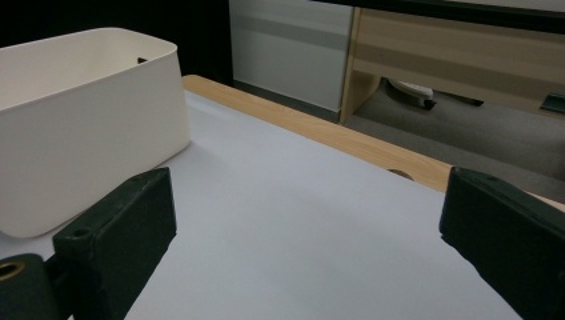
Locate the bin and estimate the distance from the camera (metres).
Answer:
[85,126], 0.297 metres

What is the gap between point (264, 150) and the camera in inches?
17.43

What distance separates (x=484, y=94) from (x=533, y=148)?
60.0 cm

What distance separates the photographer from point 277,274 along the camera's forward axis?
0.283 m

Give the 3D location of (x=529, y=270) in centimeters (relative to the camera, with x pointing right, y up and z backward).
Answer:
(5.7, -2.5, -6.6)

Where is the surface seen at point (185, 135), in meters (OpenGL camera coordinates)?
(-0.142, 0.036, -0.427)

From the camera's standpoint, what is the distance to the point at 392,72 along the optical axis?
1.363 meters

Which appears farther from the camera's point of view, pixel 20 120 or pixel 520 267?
pixel 20 120

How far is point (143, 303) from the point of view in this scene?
261 mm

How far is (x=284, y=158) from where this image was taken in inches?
16.83

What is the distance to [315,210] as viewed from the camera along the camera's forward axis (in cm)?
34.9

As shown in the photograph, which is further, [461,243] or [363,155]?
[363,155]

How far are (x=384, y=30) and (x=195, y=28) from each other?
849 millimetres

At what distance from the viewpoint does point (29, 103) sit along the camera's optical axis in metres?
0.250

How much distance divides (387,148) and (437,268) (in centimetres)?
23.1

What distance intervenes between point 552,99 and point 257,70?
137.2 centimetres

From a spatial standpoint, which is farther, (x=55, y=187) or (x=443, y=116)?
(x=443, y=116)

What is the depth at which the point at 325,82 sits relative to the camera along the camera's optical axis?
1552 mm
